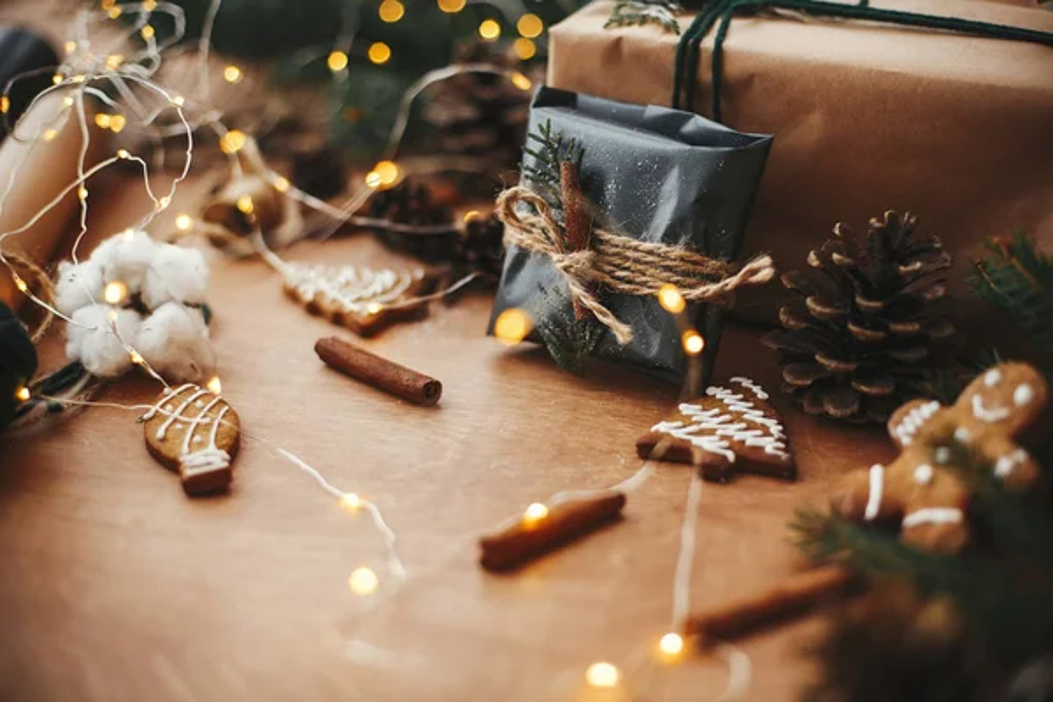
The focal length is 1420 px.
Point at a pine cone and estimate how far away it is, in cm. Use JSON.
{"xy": [864, 320], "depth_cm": 59.6}
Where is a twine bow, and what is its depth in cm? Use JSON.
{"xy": [620, 260], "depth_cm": 61.7}
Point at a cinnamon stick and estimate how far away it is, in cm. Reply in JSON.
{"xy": [771, 604], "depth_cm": 51.7}
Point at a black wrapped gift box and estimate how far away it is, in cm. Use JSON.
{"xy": [650, 207], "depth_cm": 61.2}
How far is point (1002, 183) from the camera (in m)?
0.603
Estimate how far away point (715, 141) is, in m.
0.610
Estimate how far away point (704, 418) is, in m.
0.604
